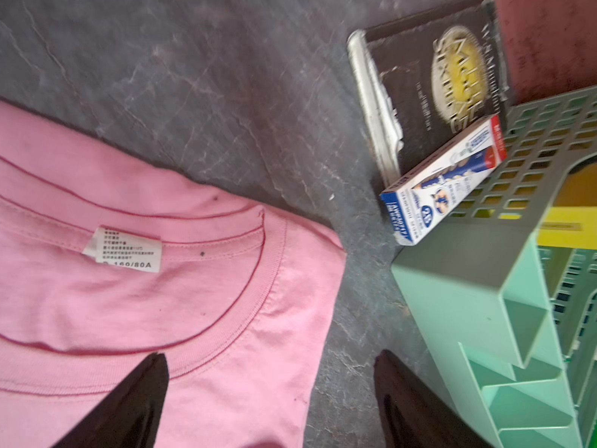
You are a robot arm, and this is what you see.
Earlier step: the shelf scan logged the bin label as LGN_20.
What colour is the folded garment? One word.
Pink
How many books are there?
One
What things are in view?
Garment, book, small box, plastic organizer, gripper fingers
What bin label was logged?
LGN_20
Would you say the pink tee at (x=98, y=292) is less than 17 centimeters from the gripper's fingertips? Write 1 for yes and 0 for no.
1
